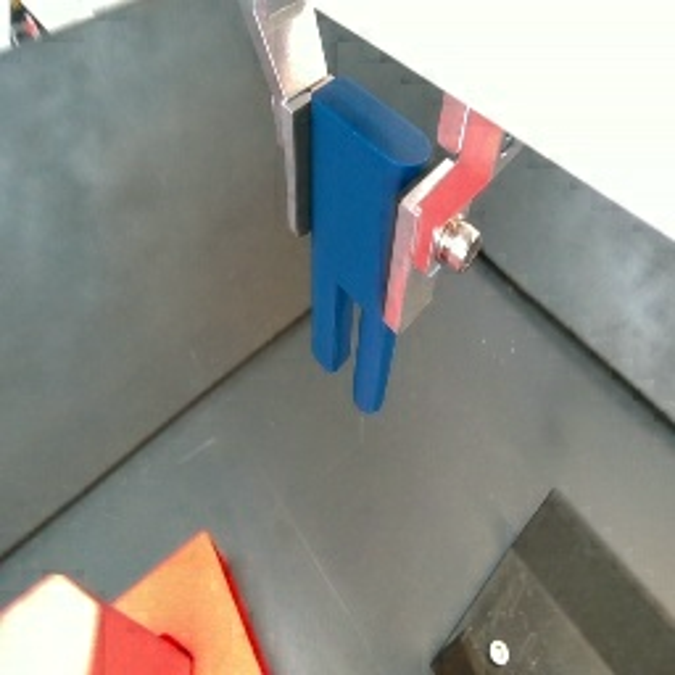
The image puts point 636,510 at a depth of 28.4 cm.
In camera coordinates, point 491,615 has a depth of 24.9 cm.
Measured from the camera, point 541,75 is 6.8 cm away.
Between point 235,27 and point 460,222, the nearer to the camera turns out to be point 460,222.
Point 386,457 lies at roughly 30.4 cm from the camera.
